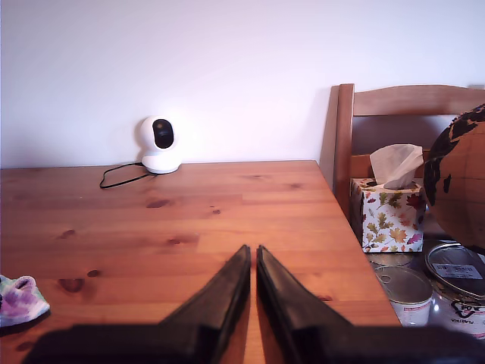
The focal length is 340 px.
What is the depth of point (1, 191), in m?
0.672
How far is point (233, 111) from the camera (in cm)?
76.7
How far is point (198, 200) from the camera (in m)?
0.626
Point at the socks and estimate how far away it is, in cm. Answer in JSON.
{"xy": [21, 299], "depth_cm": 34.1}
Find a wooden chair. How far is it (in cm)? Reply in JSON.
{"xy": [413, 101], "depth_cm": 73.1}
